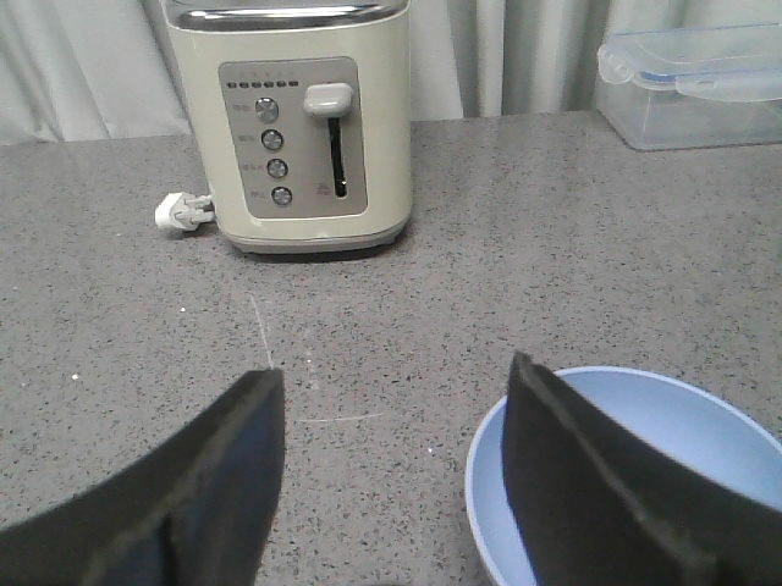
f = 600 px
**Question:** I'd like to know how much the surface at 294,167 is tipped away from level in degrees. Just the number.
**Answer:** 88

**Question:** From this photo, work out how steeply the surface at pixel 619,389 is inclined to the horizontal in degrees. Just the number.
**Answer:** 71

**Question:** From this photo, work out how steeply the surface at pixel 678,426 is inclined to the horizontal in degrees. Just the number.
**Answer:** 70

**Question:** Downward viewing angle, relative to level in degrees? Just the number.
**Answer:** 40

